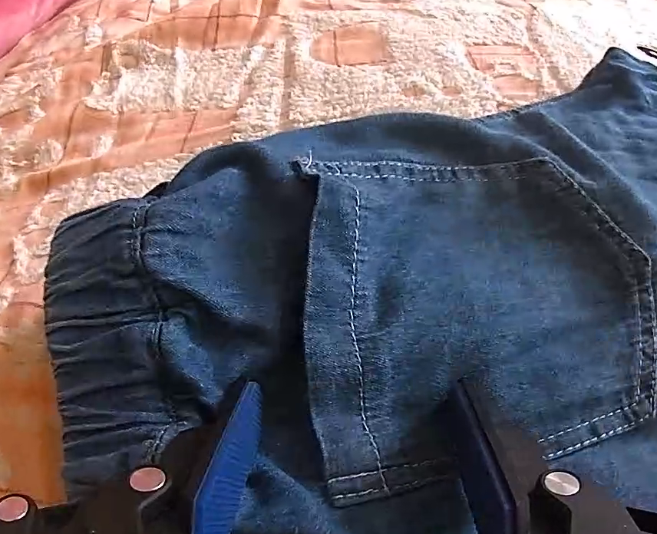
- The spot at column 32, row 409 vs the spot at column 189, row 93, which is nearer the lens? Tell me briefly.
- The spot at column 32, row 409, it seems.
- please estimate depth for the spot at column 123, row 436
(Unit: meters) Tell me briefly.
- Close to 0.101 meters.
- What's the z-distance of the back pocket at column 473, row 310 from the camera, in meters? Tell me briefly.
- Roughly 0.124 meters.
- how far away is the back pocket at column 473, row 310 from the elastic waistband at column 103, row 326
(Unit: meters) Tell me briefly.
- roughly 0.099 meters
